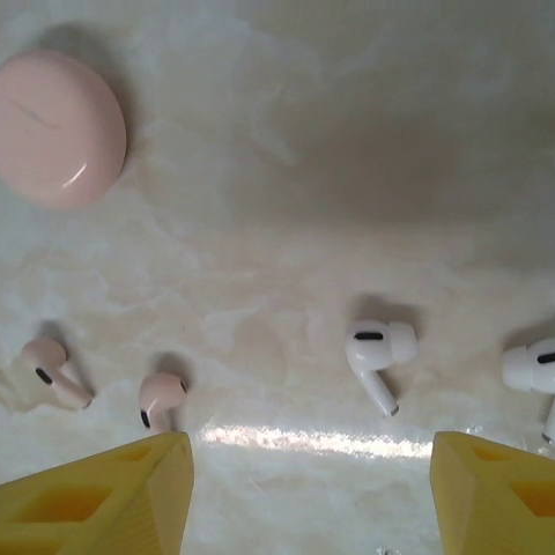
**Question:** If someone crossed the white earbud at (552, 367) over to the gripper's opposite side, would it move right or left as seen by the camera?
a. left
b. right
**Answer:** a. left

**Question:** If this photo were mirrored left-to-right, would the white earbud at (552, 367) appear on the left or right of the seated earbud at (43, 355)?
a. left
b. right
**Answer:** a. left

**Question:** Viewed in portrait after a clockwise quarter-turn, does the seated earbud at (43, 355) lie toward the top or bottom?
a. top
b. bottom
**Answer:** a. top

